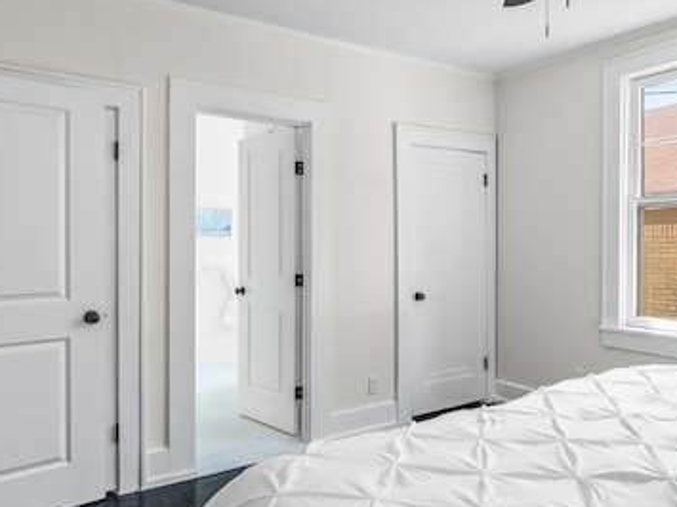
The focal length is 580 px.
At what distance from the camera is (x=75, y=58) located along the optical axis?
9.41 ft

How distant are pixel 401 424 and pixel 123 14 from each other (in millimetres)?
2867

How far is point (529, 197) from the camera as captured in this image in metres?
3.99

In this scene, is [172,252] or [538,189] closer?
[172,252]

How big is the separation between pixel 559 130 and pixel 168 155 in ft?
8.06

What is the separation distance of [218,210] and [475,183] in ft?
10.6

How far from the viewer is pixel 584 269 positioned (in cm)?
360

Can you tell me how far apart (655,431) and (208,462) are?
8.09 ft

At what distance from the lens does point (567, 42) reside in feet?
11.5

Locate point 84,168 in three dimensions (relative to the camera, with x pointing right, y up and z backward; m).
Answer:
(-1.14, 0.39, -2.79)

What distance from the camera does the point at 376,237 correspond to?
378 centimetres

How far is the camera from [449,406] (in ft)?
13.6

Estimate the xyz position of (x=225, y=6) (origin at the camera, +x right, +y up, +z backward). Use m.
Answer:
(-0.57, 1.29, -3.11)

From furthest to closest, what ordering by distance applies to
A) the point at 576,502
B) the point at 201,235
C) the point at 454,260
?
1. the point at 201,235
2. the point at 454,260
3. the point at 576,502

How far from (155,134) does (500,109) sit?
2467mm

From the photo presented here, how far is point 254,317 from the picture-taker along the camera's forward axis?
160 inches

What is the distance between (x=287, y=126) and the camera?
12.0 feet

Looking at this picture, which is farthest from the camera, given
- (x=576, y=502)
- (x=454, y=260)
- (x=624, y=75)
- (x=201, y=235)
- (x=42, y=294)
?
(x=201, y=235)

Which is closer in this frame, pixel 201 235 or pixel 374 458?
pixel 374 458

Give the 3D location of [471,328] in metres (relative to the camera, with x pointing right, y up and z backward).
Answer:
(0.99, -0.55, -4.20)

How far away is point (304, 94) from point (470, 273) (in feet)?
5.68

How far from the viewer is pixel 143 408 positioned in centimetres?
301
